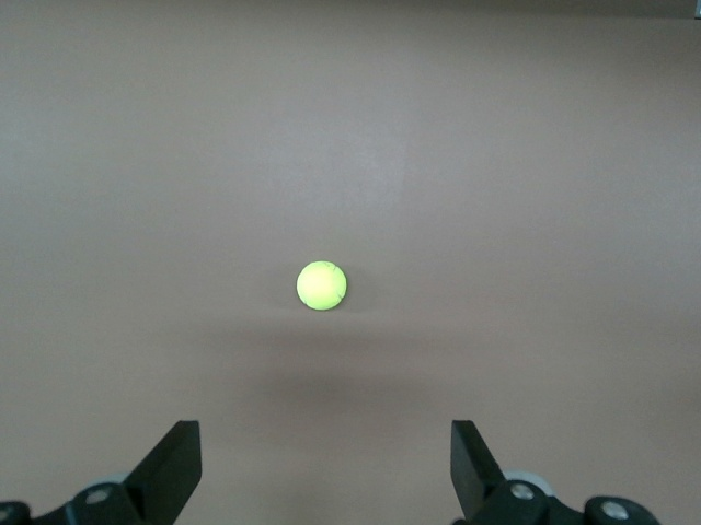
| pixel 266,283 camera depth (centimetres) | 60.3 |
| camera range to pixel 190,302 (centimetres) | 60.4 |
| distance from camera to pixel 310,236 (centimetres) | 59.8 |
